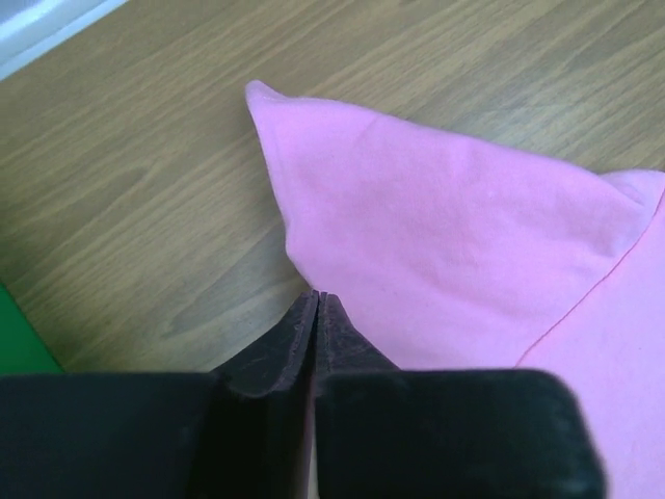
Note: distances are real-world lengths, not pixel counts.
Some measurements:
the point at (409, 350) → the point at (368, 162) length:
9cm
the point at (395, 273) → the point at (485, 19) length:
13cm
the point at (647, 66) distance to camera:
20cm
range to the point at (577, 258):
20cm
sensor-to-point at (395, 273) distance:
19cm
